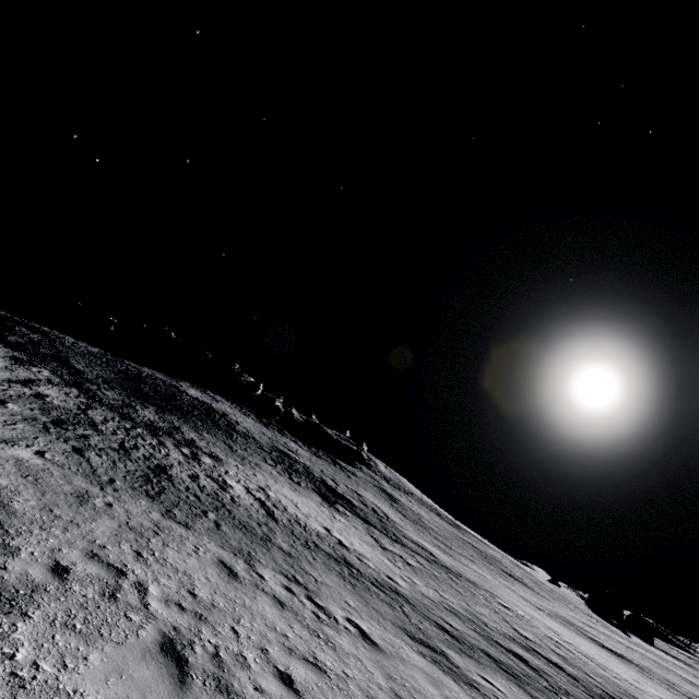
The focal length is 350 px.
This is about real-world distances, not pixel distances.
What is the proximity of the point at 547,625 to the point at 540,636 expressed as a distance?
7.92 m

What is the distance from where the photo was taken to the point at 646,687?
21.8 meters

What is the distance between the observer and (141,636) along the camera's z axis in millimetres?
5121

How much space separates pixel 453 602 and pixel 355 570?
7233mm

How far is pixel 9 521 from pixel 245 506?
10.1 m

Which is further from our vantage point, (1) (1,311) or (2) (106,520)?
(1) (1,311)

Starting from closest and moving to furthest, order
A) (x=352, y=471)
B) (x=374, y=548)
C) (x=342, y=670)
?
(x=342, y=670) → (x=374, y=548) → (x=352, y=471)

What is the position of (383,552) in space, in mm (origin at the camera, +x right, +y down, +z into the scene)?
(2130, 12545, 21641)

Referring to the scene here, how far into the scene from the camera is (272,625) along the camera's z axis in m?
7.27

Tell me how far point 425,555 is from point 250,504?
18.2m

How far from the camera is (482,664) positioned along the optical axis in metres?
11.3

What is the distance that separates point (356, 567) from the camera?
15344 mm

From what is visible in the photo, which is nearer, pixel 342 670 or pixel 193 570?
pixel 342 670

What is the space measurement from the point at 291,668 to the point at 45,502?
20.8 feet

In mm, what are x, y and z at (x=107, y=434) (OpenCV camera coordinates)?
(-11280, 3947, 16297)

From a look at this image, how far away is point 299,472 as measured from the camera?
33.4m

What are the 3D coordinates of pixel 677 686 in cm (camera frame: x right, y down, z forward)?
(2822, 2897, 3005)

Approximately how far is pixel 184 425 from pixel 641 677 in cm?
3829

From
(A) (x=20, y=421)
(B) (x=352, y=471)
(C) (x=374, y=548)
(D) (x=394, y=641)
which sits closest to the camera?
(D) (x=394, y=641)

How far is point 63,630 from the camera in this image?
4.55m

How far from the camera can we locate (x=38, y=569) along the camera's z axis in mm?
5488

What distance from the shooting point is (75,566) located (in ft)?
19.8
